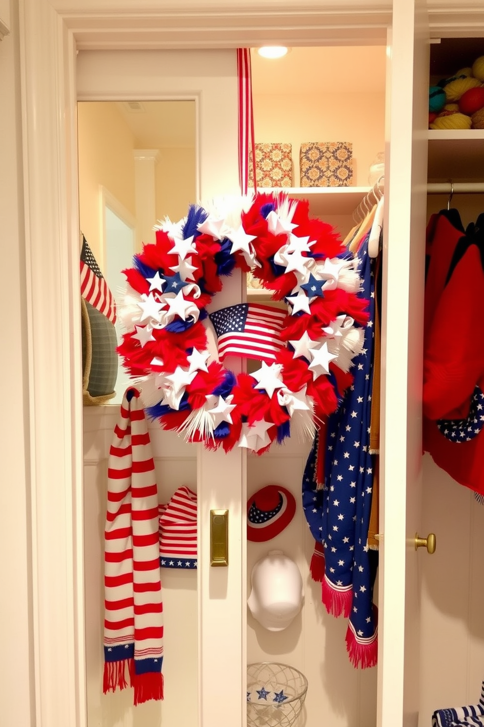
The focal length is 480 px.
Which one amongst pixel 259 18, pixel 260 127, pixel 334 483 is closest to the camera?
pixel 259 18

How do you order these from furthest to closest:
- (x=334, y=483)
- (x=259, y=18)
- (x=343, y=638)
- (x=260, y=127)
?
(x=260, y=127)
(x=343, y=638)
(x=334, y=483)
(x=259, y=18)

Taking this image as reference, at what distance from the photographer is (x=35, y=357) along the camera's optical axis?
3.53 feet

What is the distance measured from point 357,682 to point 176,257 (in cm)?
150

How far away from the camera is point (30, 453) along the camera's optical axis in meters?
1.08

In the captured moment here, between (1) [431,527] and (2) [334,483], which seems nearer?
(2) [334,483]

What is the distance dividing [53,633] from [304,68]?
216cm

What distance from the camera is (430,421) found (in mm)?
1432

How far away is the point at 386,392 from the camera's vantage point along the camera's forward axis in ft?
2.80

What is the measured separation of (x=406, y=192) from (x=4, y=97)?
0.87 m

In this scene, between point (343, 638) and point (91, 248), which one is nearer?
point (91, 248)

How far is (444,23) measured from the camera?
105 cm

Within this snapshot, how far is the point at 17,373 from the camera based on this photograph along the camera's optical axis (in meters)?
1.06

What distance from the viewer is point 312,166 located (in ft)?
6.21

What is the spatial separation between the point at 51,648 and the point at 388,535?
81 cm

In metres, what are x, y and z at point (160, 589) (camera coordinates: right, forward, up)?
(-0.21, 1.24, -0.59)

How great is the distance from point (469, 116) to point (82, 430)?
130 cm

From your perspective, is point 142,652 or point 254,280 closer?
point 142,652

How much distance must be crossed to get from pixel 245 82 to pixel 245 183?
0.23 m

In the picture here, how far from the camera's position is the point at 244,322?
1100mm

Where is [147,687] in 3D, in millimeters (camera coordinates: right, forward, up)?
(-245, 1233, -837)

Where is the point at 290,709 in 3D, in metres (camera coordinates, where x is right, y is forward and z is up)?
(0.16, 1.59, -1.15)

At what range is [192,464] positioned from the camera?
123 cm
